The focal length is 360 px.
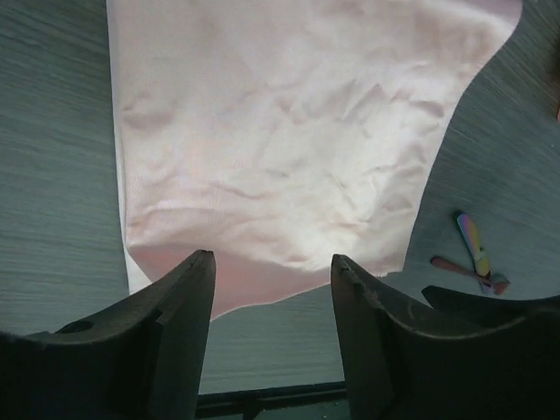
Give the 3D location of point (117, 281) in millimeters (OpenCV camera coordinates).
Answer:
(-112, 49, 245)

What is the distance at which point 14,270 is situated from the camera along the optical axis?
0.691 ft

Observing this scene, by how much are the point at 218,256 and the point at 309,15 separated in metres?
0.171

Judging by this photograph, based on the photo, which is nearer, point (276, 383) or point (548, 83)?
point (548, 83)

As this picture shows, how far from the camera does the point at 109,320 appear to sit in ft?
0.255

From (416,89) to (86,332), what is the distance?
0.864ft

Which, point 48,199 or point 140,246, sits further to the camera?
point 140,246

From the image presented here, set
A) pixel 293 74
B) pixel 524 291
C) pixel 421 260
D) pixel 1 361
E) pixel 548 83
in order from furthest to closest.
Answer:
1. pixel 524 291
2. pixel 421 260
3. pixel 548 83
4. pixel 293 74
5. pixel 1 361

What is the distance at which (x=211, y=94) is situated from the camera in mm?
204

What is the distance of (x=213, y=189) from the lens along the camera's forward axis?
236 millimetres

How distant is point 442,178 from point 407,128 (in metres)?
0.083

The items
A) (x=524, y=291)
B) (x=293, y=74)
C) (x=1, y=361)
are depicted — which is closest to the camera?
(x=1, y=361)

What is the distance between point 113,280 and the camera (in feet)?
0.796

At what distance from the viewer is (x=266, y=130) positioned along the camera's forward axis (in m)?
0.229

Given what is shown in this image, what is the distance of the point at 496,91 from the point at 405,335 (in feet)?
1.018

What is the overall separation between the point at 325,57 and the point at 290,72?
0.082 ft

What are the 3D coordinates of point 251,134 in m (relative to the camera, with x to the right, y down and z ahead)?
(-0.018, -0.048, 0.227)

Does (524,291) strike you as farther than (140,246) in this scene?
Yes

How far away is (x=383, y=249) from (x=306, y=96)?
179 mm

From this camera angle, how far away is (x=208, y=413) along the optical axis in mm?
383

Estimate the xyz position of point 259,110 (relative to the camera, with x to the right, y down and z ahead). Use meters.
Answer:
(-0.013, -0.061, 0.220)

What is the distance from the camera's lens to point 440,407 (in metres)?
0.057

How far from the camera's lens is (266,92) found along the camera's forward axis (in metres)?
0.216
